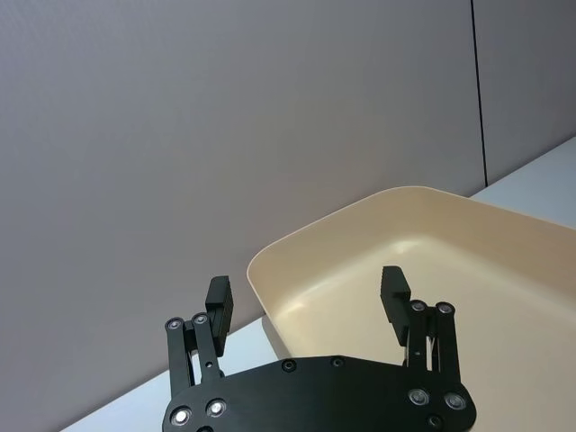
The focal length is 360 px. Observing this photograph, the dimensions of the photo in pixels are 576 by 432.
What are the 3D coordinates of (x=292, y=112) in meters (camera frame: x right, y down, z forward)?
(0.003, -0.103, 0.373)

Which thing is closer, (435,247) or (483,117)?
(435,247)

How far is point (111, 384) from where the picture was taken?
35.7 centimetres

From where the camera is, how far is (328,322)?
0.373m

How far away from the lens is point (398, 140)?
0.448 metres

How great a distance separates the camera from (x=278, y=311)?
0.397 meters

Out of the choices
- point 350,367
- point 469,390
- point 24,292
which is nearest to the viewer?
point 350,367

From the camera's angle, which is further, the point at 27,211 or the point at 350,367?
the point at 27,211

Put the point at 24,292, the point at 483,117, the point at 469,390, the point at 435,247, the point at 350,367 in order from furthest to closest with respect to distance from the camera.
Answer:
1. the point at 483,117
2. the point at 435,247
3. the point at 24,292
4. the point at 469,390
5. the point at 350,367

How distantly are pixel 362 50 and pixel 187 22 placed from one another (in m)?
0.190

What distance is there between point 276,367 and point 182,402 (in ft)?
0.105

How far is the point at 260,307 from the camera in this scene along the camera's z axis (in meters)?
0.418

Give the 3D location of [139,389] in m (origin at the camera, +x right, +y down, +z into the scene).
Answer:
(-0.155, 0.185, 0.364)

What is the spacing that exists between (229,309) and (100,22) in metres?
0.255

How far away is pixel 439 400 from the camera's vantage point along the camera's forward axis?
10.7cm

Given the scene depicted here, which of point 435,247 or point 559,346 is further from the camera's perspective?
point 435,247

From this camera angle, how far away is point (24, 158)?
0.915ft

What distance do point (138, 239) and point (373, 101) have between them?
30.0 centimetres

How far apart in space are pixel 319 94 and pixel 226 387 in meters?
0.327

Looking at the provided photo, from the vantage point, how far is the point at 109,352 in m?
0.349

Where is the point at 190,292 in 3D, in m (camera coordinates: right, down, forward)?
(-0.105, 0.086, 0.373)

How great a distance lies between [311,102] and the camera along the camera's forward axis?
1.247 ft

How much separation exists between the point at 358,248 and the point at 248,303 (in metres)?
0.151
